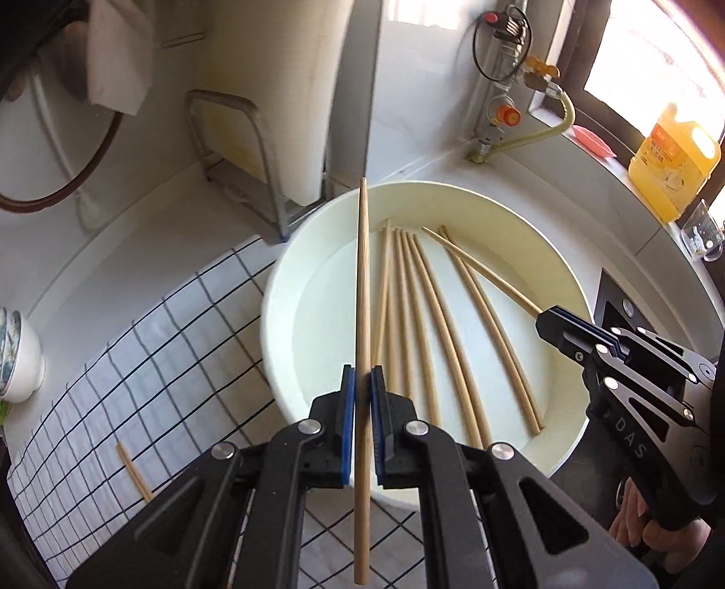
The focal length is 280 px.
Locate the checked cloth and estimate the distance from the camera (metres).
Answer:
(136,362), 0.214 metres

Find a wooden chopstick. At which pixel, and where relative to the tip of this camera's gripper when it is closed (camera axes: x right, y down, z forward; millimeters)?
[362, 272], offset (1, -53, 25)

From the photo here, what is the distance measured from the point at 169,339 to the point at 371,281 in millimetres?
215

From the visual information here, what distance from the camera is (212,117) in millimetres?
243

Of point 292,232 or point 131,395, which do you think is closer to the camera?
point 131,395

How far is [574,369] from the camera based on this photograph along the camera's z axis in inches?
7.84

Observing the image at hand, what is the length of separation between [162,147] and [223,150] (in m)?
0.113

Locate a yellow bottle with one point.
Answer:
(671,163)

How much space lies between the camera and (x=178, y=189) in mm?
338

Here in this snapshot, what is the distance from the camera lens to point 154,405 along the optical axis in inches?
8.03

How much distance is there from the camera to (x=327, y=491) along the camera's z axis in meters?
0.187

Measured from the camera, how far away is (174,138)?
0.913 ft

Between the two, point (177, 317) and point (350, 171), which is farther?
point (350, 171)

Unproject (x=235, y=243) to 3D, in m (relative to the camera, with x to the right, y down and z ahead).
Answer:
(-0.153, -0.074, 0.309)

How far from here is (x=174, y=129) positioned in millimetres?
267

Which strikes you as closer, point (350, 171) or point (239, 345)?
point (239, 345)

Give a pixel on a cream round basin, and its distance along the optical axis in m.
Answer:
(279, 290), 0.197 m

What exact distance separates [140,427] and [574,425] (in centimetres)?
39.2

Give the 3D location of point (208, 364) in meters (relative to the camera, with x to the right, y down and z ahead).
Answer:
(-0.146, 0.058, 0.232)

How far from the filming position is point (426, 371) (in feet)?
0.714

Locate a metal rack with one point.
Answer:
(244, 149)

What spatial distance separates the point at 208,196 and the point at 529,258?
437 millimetres
